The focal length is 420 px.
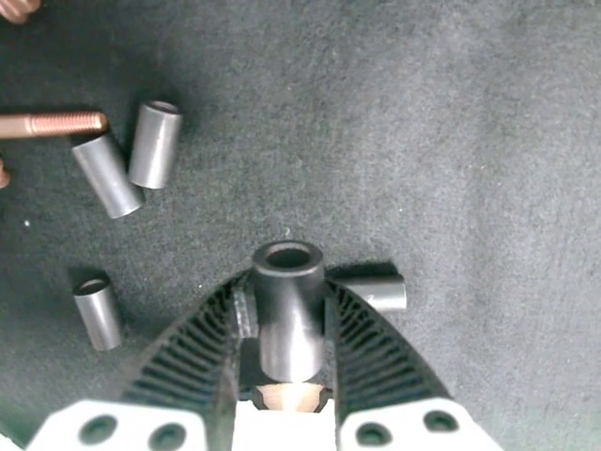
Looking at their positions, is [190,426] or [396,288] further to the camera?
[396,288]

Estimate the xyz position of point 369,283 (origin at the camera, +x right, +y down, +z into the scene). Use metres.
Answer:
(0.029, 0.028, 0.210)

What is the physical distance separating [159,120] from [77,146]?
37 mm

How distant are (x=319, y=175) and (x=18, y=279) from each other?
0.170 metres

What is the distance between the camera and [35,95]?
0.608 ft

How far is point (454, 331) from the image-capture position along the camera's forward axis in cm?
23.2

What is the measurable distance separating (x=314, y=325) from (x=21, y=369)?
0.727ft

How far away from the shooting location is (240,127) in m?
0.189

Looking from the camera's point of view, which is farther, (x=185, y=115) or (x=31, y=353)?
(x=31, y=353)

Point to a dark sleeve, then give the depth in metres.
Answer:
[288, 292], 0.115 metres

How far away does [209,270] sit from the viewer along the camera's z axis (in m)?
0.220

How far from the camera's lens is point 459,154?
0.628ft

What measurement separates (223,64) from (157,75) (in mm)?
29

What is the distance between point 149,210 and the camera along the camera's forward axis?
20.7 centimetres

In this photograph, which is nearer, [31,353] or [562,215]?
[562,215]

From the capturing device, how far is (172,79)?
7.13 inches

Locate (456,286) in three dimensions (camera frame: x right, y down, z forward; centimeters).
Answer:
(7.5, 3.1, 22.0)

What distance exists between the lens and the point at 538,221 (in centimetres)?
20.4
